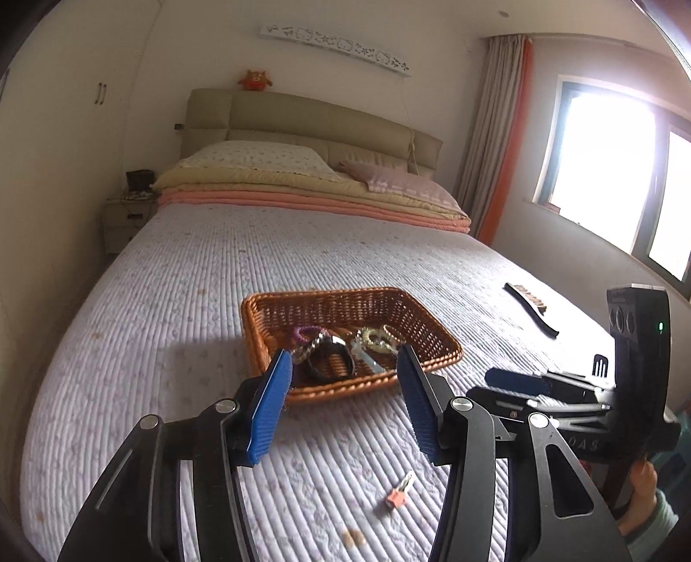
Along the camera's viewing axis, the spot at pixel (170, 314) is 37.4 cm out.
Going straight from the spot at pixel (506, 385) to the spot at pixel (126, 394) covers 40.7 cm.
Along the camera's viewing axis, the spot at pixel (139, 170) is 134.5 cm out.
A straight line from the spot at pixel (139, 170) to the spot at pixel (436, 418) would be 209.8 cm long.
